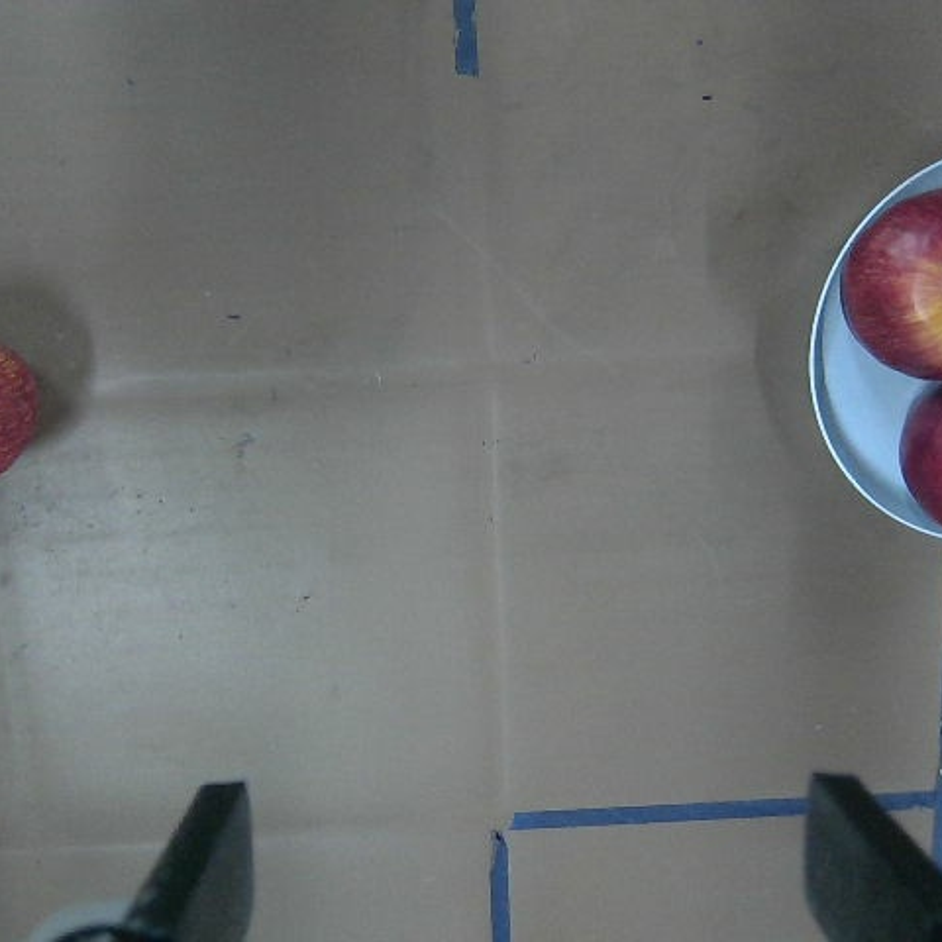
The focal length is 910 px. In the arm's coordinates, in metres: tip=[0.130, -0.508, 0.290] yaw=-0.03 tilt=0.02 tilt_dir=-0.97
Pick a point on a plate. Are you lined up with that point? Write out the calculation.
Plate: pixel (864, 401)
Where the gripper would land: (476, 518)
Offset right in the image ≈ 0.185 m
Offset up in the image ≈ 0.055 m
Image right, in the arm's axes = (cos(yaw), sin(yaw)) = (cos(-0.03), sin(-0.03)) = (1.000, -0.030)
Image up, in the arm's axes = (-sin(yaw), cos(yaw)) = (0.030, 1.000)
Move = offset right × image right + offset up × image up = 0.185 × (1.000, -0.030) + 0.055 × (0.030, 1.000) = (0.187, 0.049) m
Target = tip + move = (0.130, -0.508) + (0.187, 0.049) = (0.317, -0.459) m
Length of the move = √(0.187² + 0.049²) = 0.193 m
Lined up (within 0.02 m)? 0.193 ≥ 0.02, so no
